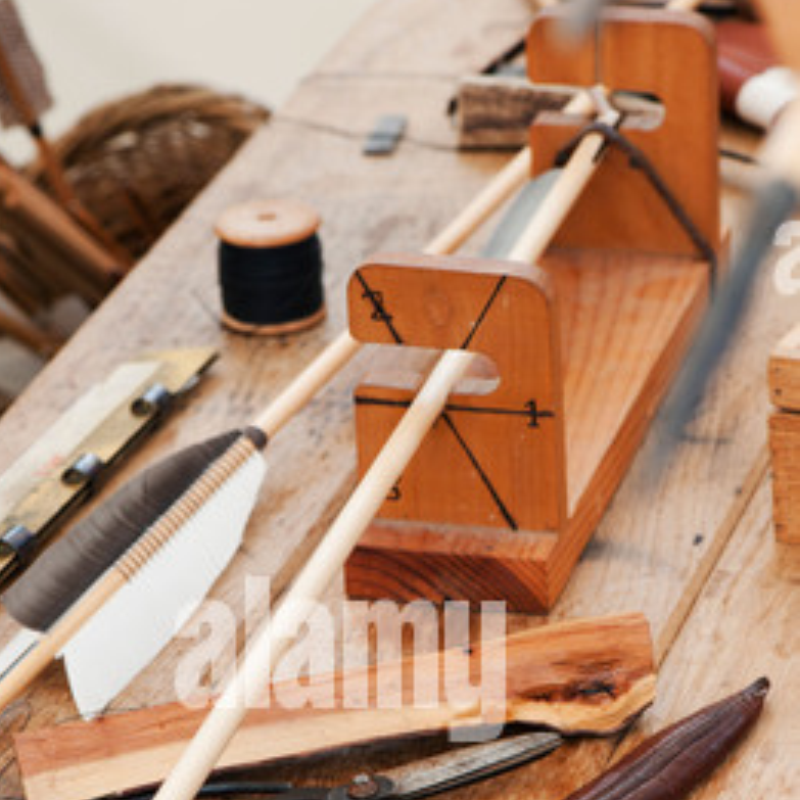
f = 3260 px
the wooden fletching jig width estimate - 5 in
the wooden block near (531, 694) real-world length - 9 in
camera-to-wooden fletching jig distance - 46 in
